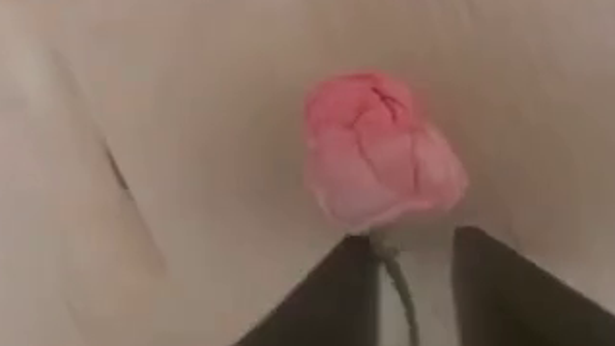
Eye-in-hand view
What's the distance to the spot at column 147, row 261 from the camera position in inches? Roughly is fine. Reply in plain English. Answer: The z-distance from the camera to the spot at column 147, row 261 is 5 in.
Along the optical axis, what's the offset from the spot at column 439, row 20 to the spot at column 134, row 250 in inches? Roughly is fine. Reply in plain English. Answer: The spot at column 134, row 250 is farther from the camera than the spot at column 439, row 20 by 1 in.
Depth reading at the spot at column 198, row 207 in inches? Roughly is fine. Reply in plain English. Answer: Judging by eye, the spot at column 198, row 207 is 5 in from the camera.
How much more depth does the spot at column 97, row 325 have than the spot at column 426, row 236 in inches? Roughly is fine. Reply in plain English. Answer: Subtracting the depth of the spot at column 426, row 236 from that of the spot at column 97, row 325 gives 1 in.
From where this photo was taken, how far away is the spot at column 111, row 124 in inches? Roughly is fine. Reply in plain English. Answer: The range from the camera to the spot at column 111, row 124 is 5 in.
